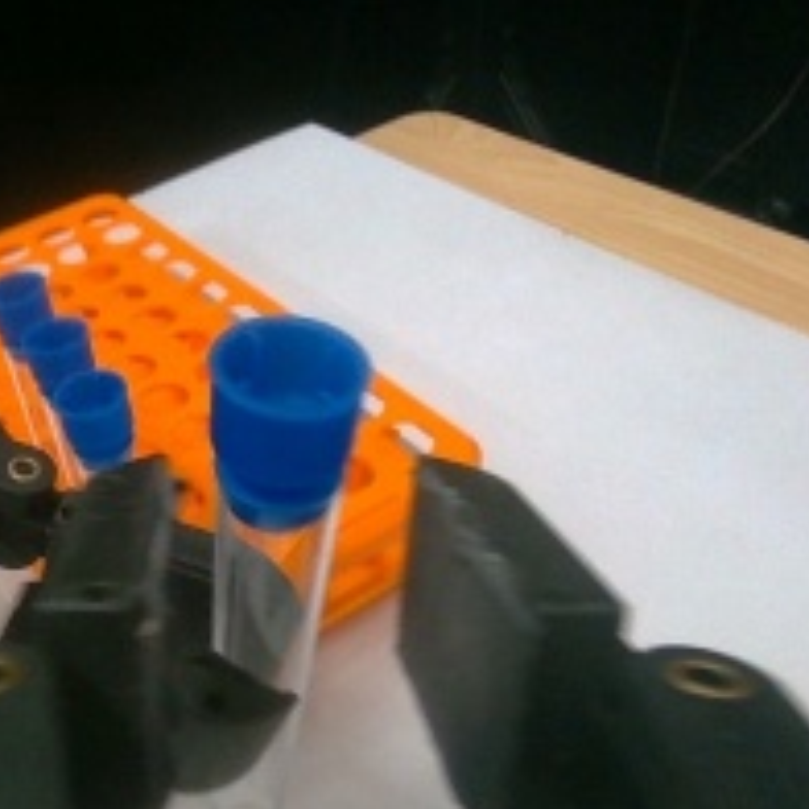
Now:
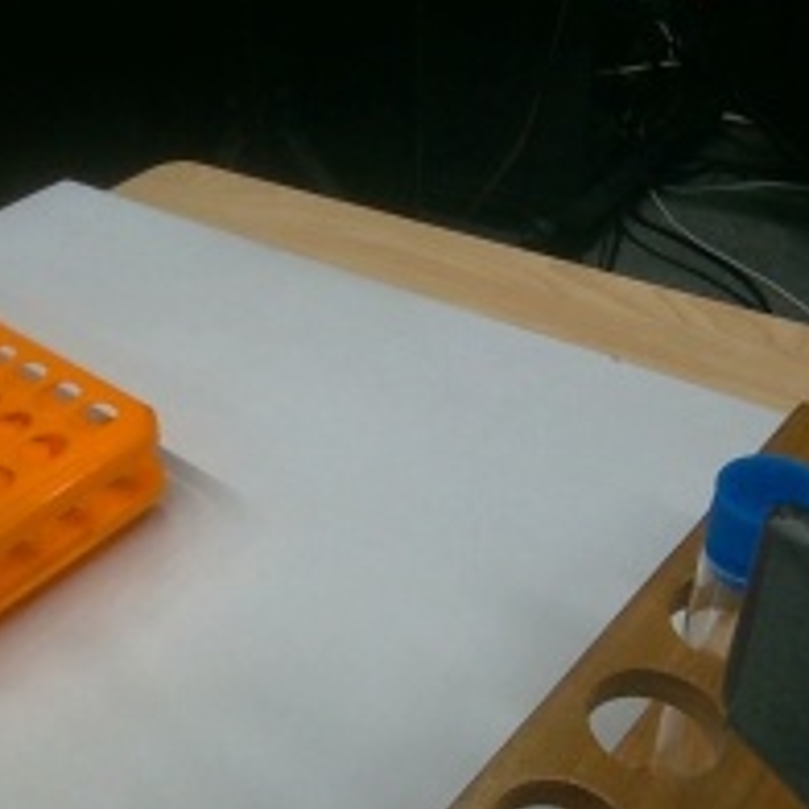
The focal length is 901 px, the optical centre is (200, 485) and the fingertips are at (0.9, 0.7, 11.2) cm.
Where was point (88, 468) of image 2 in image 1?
[404, 511]
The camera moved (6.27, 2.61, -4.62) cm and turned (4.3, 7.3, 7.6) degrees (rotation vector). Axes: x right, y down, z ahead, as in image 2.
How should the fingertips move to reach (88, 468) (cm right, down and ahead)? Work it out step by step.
Same point in image 1: (404, 511)
Lens distortion: small
With the camera's turn undone = (404, 511) rotated by (-4.3, -7.3, -7.6) degrees = (293, 558)
Shift in x = 293 − 88 = 205 px
Pixels from centre = 293 − 200 = 93 px
Depth = (focal length × move right − pixels from centre × move ahead) ÷ shift = (901 × 6.27 − 93 × (-4.62)) ÷ 205 = (5649.27 − (-429.66)) ÷ 205 = 6078.93 ÷ 205 = 29.7 cm
Right of the camera = (x − centre x) × depth ÷ focal length = (88 − 200) × 29.7 ÷ 901 = -3.7 cm
Down from the camera = (y − centre y) × depth ÷ focal length = (468 − 485) × 29.7 ÷ 901 = -0.6 cm
Offset = (right, down, depth) − fingertips = (-3.7, -0.6, 29.7) − (0.9, 0.7, 11.2) = (-4.6, -1.3, 18.5) cm
Would the fingertips close on that exact spot? no
